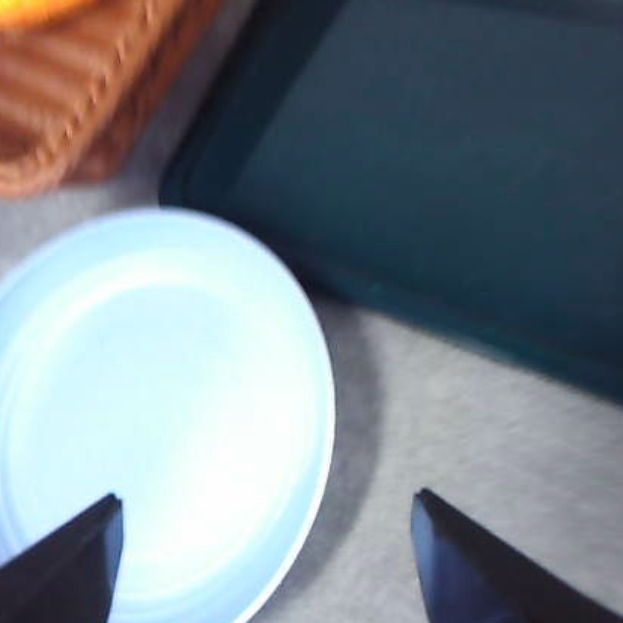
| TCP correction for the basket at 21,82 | Left by 0.140 m; up by 0.074 m. |
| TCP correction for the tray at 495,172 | Right by 0.093 m; up by 0.039 m. |
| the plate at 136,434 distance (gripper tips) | 0.196 m. |
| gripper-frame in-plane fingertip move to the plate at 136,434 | Left by 0.060 m; down by 0.076 m. |
